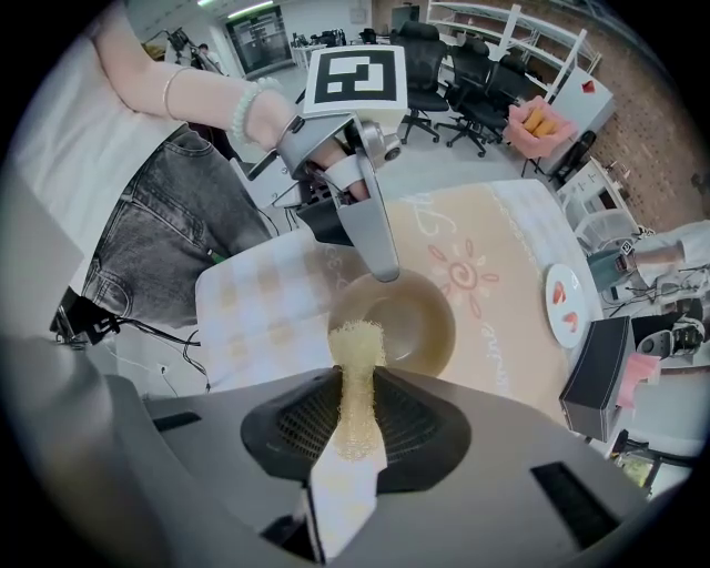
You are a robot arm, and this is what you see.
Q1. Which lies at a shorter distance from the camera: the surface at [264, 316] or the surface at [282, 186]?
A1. The surface at [282, 186], I think.

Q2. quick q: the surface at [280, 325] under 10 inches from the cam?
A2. yes

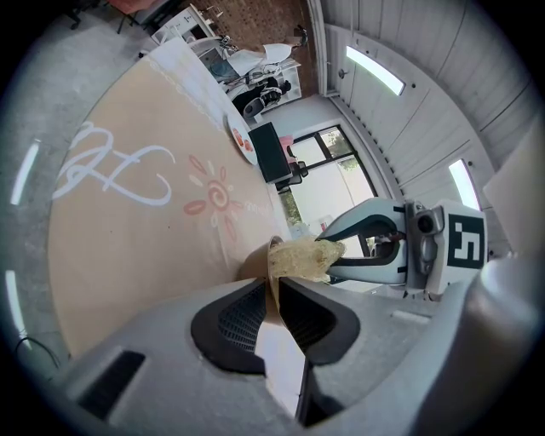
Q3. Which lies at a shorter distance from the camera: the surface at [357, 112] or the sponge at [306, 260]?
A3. The sponge at [306, 260], I think.

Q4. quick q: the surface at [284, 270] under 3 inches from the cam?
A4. no

